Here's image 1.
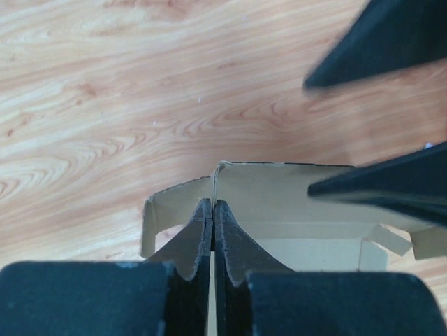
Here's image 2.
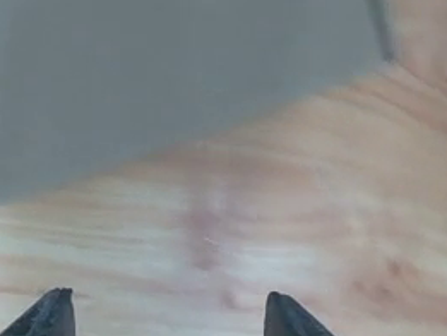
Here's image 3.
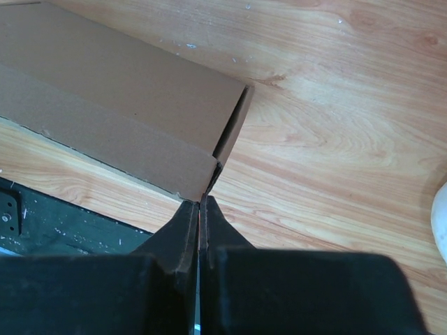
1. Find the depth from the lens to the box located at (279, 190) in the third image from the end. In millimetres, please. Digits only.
174
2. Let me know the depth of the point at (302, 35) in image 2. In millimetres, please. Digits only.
307
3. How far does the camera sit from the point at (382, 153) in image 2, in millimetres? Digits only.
324
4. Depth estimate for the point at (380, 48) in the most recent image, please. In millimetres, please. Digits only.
229
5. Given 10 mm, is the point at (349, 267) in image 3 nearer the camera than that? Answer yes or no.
no
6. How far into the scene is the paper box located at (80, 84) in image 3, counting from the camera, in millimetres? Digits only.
150
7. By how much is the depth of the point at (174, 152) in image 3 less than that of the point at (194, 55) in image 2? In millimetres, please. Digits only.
160
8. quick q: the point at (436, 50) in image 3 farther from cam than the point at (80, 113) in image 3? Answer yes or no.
yes
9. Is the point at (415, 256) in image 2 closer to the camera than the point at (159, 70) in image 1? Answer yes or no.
yes
